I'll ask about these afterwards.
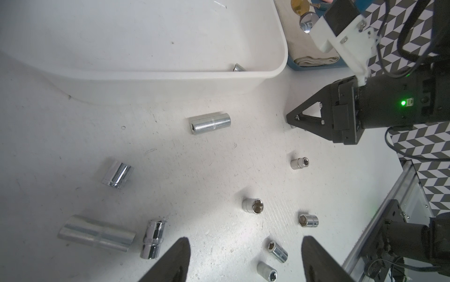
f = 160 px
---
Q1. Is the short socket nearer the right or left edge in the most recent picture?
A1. right

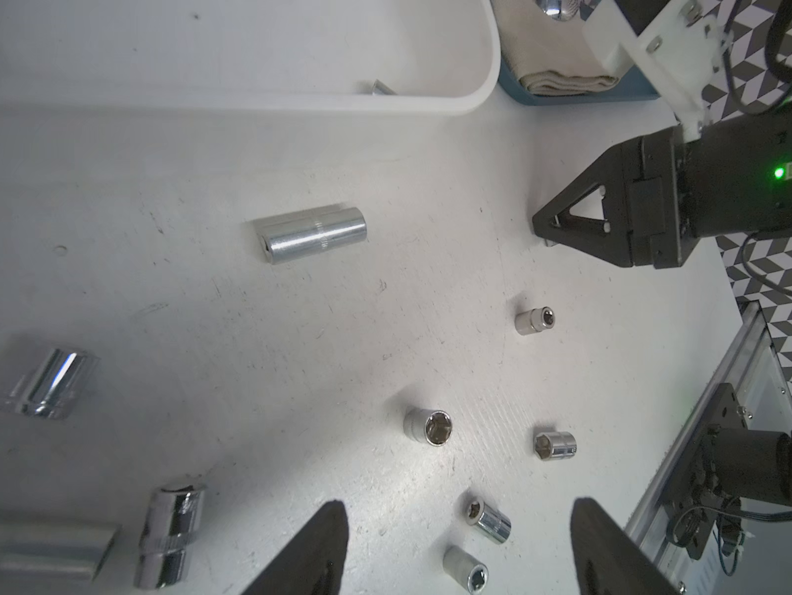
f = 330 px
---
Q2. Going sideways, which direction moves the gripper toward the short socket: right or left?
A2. right

